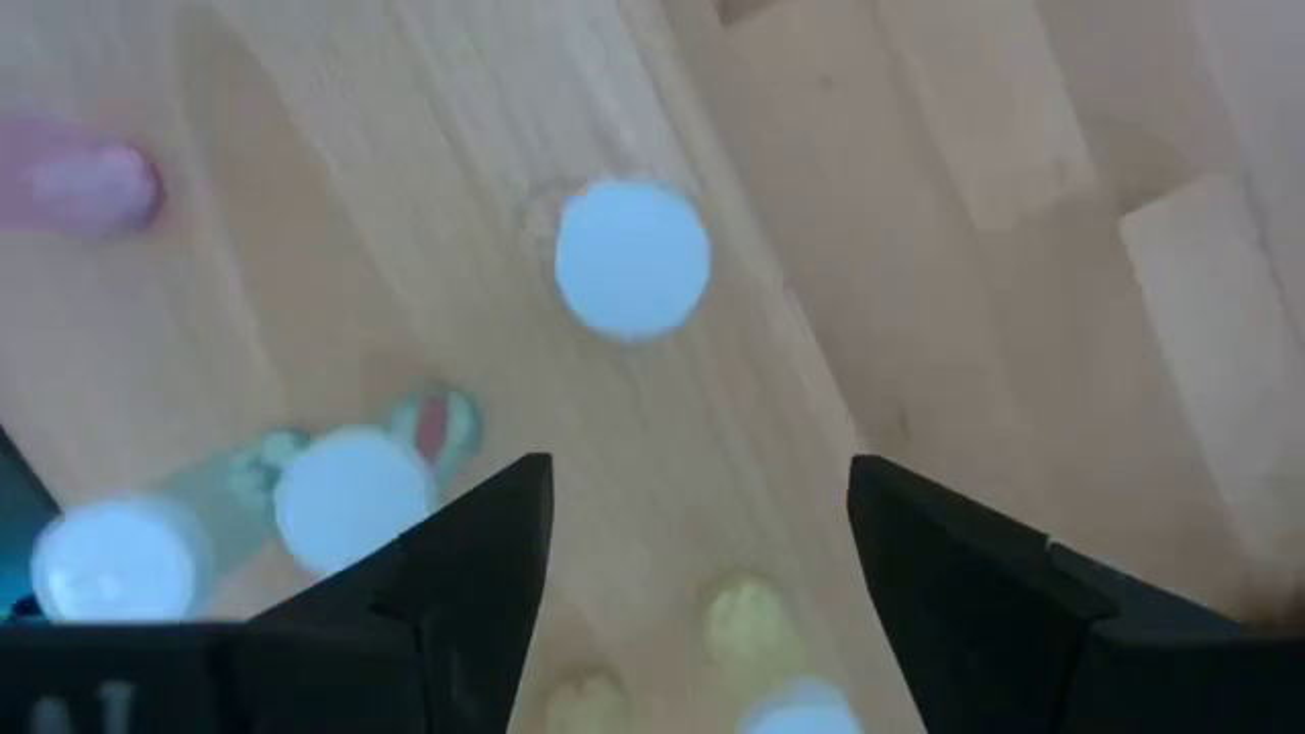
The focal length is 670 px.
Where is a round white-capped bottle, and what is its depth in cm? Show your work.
Position in the image: (635, 259)
Edges: (633, 180), (633, 341)
Size in pixels = 341 - 180 = 161 px
True size ~ 2.6 cm
Distance from the camera = focal length * true size / size in pixels = 670 * 2.6 / 161 = 10.8 cm
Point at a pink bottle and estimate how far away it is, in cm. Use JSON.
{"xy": [80, 186], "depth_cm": 14.0}
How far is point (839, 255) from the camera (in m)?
0.223
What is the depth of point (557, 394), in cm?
18.0
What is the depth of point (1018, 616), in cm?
7.0
